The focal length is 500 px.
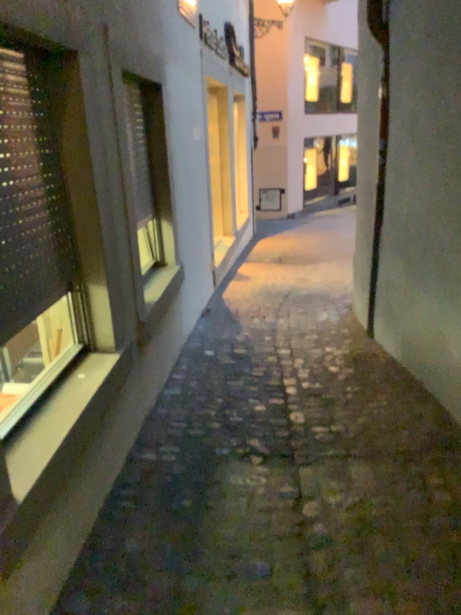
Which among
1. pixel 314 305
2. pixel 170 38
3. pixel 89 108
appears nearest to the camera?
pixel 89 108

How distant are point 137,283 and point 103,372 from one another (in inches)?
25.5

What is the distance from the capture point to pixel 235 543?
1.80 m

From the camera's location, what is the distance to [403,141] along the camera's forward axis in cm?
301

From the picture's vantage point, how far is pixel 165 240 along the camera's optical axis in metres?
3.32

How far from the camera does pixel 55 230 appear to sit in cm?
181

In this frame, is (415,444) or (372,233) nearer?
(415,444)

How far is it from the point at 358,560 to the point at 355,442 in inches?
30.3

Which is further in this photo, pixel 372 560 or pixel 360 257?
pixel 360 257

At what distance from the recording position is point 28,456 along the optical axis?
143 centimetres

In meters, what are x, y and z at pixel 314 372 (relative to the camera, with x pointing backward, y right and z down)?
(-3.31, 0.56, 0.47)

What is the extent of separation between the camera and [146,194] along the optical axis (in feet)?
9.17

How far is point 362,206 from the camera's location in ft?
12.2

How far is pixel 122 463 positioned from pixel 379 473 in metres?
1.13

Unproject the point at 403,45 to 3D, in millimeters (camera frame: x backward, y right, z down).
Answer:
(-2871, 993, -1456)

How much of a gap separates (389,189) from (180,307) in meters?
1.66

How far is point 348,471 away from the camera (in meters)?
2.21

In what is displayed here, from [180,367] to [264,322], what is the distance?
1233mm

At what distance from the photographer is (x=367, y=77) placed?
11.7 feet

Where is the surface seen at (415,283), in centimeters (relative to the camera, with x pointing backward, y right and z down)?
(-297, 110, -10)

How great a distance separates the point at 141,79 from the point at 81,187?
3.60 ft

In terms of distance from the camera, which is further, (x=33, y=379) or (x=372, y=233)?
(x=372, y=233)

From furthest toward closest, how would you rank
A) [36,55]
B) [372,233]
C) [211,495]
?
1. [372,233]
2. [211,495]
3. [36,55]
